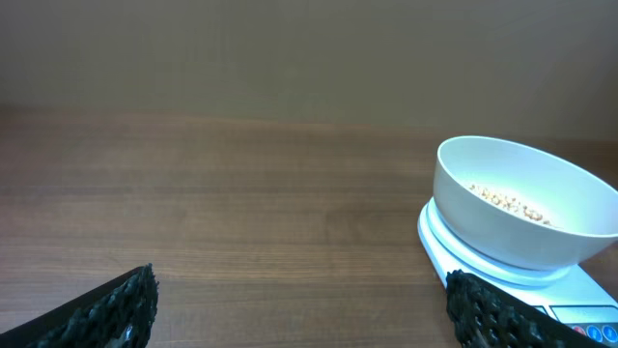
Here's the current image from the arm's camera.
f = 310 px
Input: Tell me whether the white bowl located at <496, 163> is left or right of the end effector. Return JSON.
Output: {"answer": "right"}
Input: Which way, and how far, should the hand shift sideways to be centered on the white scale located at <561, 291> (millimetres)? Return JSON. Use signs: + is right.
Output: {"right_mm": 233}
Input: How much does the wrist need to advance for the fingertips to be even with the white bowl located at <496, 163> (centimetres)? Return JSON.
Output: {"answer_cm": 27.0}
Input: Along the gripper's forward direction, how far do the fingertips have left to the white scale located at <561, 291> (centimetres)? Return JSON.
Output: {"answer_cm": 14.0}
